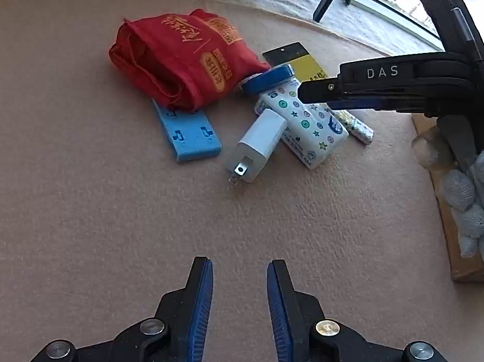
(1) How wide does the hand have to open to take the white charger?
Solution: My estimate is 0.022 m.
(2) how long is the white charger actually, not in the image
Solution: I'd guess 0.064 m.
